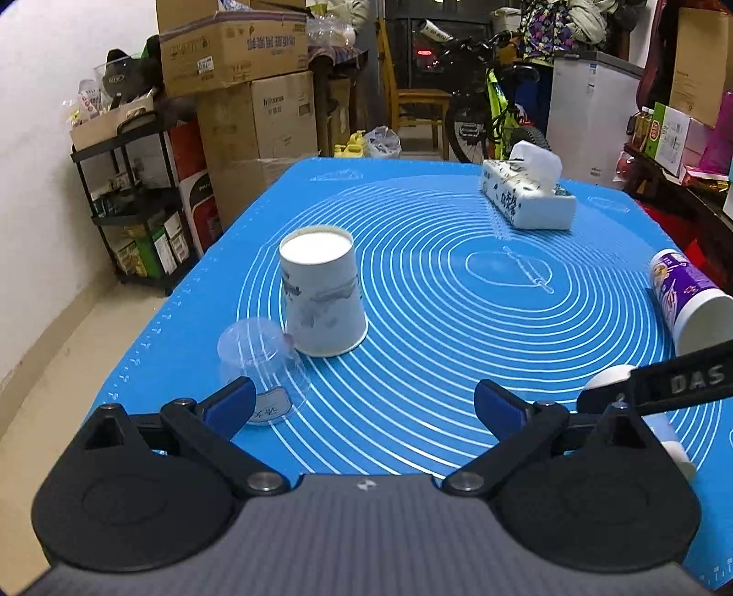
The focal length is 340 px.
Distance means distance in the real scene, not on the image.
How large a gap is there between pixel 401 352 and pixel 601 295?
226 millimetres

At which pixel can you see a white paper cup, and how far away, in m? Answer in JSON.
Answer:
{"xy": [320, 294], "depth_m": 0.222}

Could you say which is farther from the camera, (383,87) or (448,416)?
(383,87)

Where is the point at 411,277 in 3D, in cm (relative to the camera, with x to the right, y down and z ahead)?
(4.2, -2.2, 32.5)

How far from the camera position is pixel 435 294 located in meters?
0.30

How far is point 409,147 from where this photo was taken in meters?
2.09

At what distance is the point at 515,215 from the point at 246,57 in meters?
0.85

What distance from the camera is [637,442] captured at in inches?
2.57

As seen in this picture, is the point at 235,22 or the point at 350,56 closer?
the point at 235,22

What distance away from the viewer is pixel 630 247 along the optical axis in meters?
0.37

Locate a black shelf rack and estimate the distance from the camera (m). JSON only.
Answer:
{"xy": [134, 206], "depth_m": 0.872}

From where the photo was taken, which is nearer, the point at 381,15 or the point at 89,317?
the point at 89,317

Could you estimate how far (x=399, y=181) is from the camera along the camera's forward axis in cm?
51.9

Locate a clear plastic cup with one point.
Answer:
(262,367)

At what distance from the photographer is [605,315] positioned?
272 millimetres

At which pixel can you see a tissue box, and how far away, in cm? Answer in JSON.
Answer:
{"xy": [527, 192], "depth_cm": 36.8}

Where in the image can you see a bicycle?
(495, 114)

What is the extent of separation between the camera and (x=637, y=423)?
7.0 cm

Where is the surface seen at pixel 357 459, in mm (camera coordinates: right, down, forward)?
(-6, 95, 189)

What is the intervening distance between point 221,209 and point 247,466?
1.21 m

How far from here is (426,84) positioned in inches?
100.41

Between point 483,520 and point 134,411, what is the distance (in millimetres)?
258
